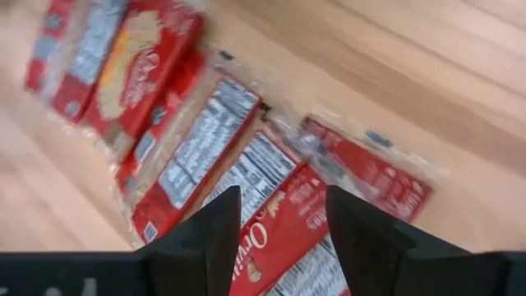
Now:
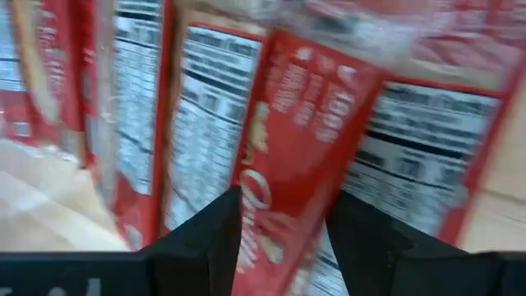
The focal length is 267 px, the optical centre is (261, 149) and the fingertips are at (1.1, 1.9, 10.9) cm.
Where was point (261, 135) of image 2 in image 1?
[274, 208]
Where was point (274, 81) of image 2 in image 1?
[294, 186]
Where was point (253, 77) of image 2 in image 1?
[285, 179]
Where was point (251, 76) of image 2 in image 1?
[284, 177]
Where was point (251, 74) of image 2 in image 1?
[284, 177]
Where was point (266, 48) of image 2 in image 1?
[297, 168]
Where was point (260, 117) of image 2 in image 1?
[278, 199]
